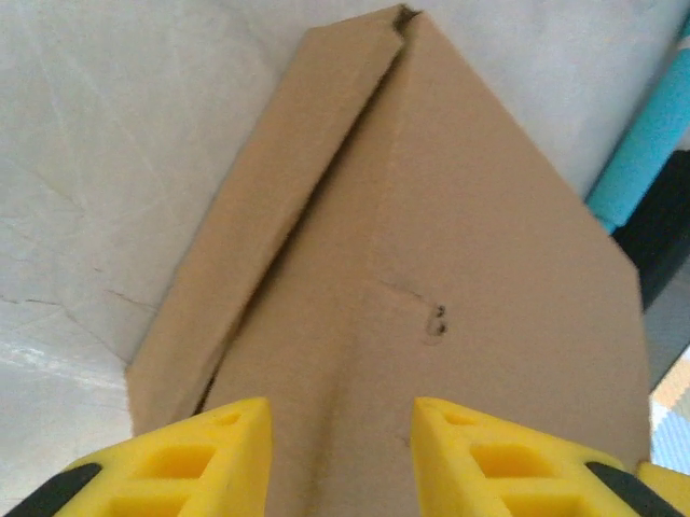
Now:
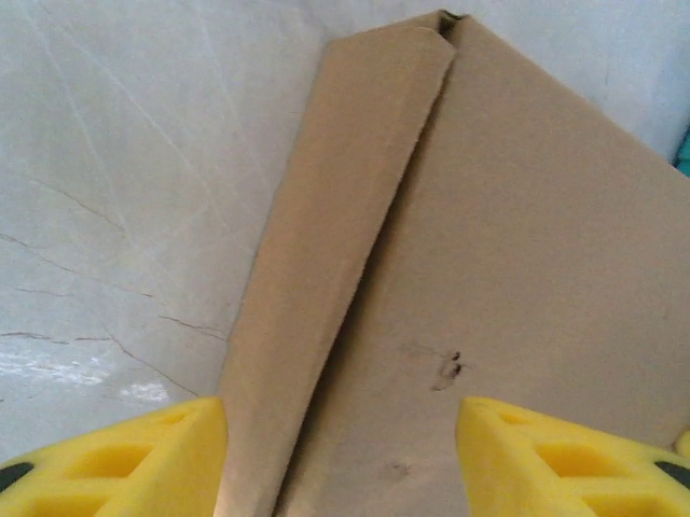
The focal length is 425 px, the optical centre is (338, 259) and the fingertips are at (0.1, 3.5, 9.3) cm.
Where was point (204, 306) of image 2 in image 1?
[145, 285]
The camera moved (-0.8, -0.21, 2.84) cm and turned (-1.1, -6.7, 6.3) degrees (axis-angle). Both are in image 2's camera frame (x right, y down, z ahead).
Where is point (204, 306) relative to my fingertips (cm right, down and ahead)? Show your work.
In image 1: (145, 285)
Lens distortion: small
Without the rotation = (145, 285) rotated by (1.1, 6.7, -6.3) degrees = (206, 293)
Shift in y = 293 - 306 = -13 px
Pixels from centre = 293 - 259 = 34 px
Depth = (focal length × move down - pixels from centre × move ahead) / shift = (425 × (-0.21) - 34 × 2.84) / (-13) = (-89.25 - 96.56) / (-13) = -185.81 / (-13) = 14.3 cm
Right of the camera = (x - centre x) × depth / focal length = (204 - 338) × 14.3 / 425 = -4.5 cm
Down from the camera = (y - centre y) × depth / focal length = (306 - 259) × 14.3 / 425 = 1.6 cm
From the fingertips = (right, down, depth) - fingertips = (-4.5, 1.6, 14.3) - (0.1, 3.5, 9.3) = (-4.6, -1.9, 5.0) cm
Between the fingers? no
